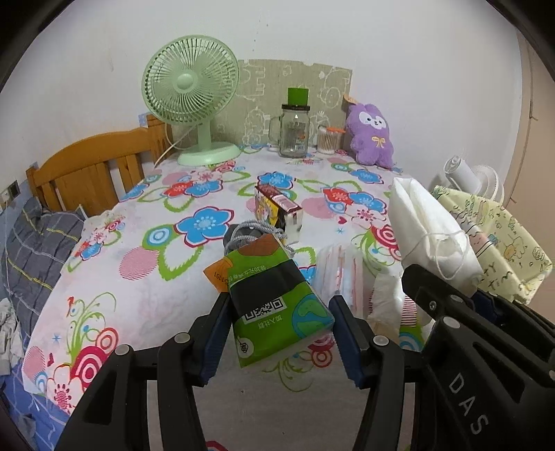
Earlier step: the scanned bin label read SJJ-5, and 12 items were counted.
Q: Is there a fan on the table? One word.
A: Yes
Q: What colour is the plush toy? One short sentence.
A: The plush toy is purple.
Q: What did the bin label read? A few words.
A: It read SJJ-5.
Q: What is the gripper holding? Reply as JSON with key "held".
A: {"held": "green object with a black band"}
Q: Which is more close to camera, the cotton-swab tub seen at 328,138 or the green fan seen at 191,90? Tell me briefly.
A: The green fan sits closer.
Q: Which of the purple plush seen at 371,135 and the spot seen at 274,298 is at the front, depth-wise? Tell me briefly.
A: Looks like the spot seen at 274,298.
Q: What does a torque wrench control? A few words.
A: How tightly a fastener is turned
